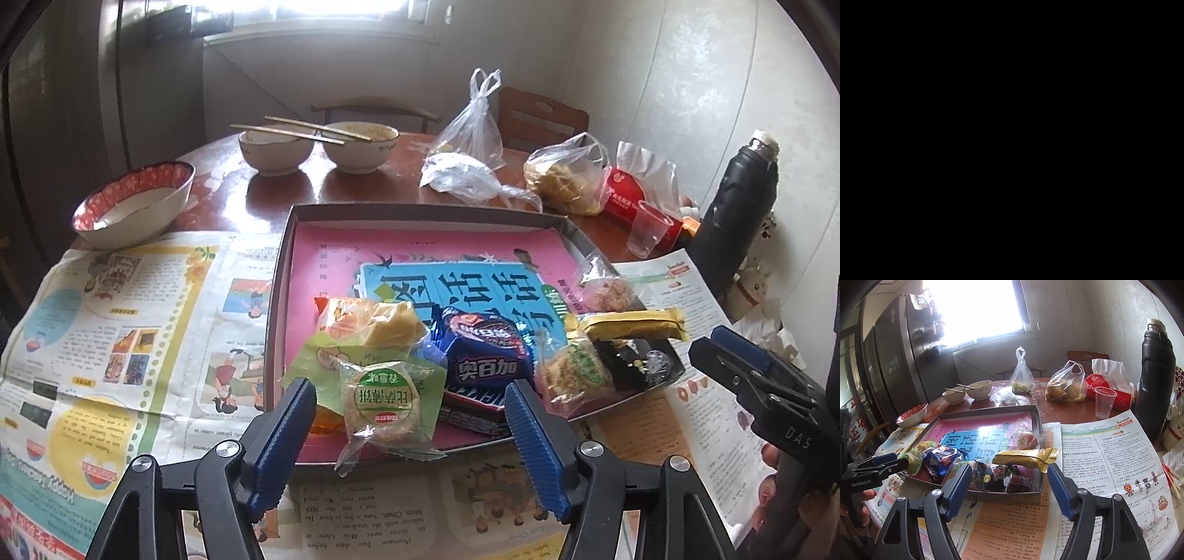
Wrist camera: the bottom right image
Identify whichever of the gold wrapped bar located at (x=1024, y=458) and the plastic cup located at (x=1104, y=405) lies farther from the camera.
The plastic cup is deeper.

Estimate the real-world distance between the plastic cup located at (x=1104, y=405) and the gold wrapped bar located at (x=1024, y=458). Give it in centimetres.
It's about 26.9 cm.

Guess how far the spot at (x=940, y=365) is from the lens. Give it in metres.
Roughly 0.990 m from the viewpoint.

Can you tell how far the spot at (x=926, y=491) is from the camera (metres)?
Approximately 0.196 m.

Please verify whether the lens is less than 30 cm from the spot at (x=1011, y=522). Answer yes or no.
Yes.

